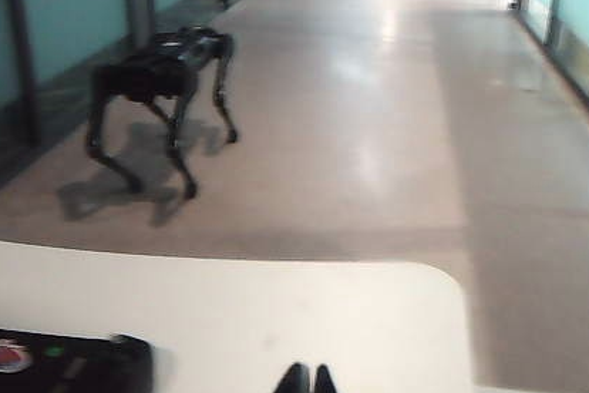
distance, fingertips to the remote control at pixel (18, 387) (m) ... 0.42
